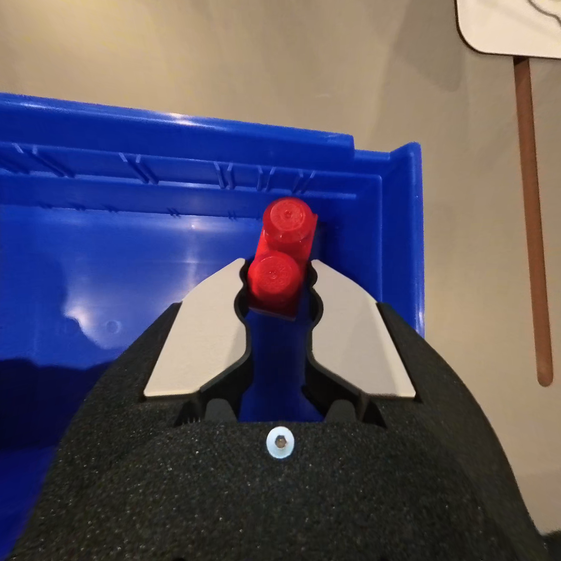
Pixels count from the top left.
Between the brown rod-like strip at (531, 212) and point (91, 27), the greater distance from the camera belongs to the brown rod-like strip at (531, 212).
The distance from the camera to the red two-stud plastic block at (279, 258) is 11.3 cm.
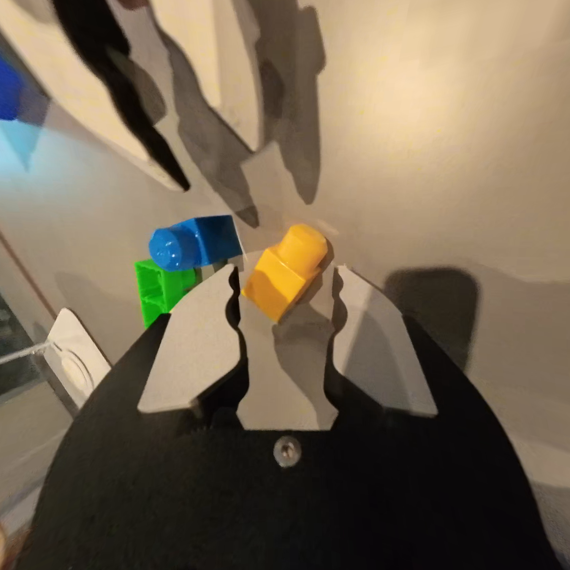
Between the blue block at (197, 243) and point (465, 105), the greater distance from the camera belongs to the blue block at (197, 243).
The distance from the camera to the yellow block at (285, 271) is 14.2 cm.
